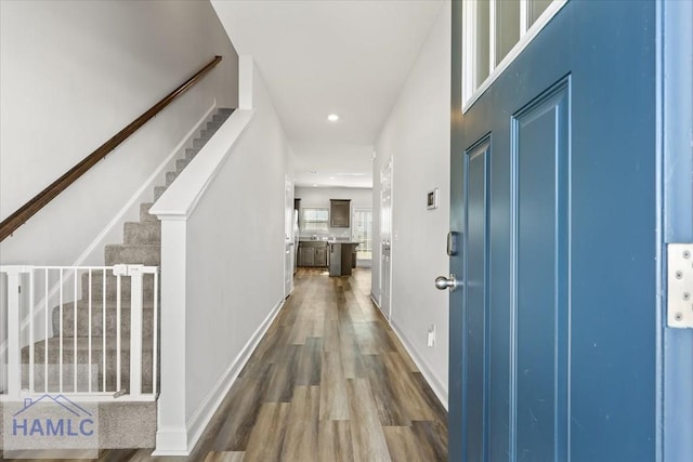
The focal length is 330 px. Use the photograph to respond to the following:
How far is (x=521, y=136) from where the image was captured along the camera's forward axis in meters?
0.71

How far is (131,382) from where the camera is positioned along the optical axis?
161 cm

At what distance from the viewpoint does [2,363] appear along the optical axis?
1771mm

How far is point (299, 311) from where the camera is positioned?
15.0 feet

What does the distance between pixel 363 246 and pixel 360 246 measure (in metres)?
0.12

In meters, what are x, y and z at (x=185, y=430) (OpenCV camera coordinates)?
(-0.78, 0.97, 1.62)

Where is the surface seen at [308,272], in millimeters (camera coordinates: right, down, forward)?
(-1074, 1149, 9320)

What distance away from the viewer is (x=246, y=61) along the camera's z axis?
3.01m

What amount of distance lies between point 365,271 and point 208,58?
6889 millimetres

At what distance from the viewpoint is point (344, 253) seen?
28.1ft

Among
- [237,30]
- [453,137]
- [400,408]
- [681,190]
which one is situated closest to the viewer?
[681,190]

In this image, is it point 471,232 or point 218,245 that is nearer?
point 471,232

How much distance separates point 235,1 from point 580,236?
102 inches

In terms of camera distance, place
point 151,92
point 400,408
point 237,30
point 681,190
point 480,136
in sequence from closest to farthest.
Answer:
point 681,190 → point 480,136 → point 400,408 → point 237,30 → point 151,92

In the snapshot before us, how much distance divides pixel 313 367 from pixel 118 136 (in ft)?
7.70

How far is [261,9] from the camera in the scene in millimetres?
2350

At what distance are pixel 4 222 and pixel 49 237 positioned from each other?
0.48 metres

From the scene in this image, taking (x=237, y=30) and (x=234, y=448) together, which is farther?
(x=237, y=30)

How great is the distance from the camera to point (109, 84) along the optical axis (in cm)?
263

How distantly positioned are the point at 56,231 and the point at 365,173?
700 centimetres

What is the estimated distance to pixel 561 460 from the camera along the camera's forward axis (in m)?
0.57

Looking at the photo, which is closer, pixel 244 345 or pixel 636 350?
pixel 636 350

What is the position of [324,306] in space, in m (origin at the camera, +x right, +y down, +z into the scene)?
(-0.33, 1.11, 4.89)
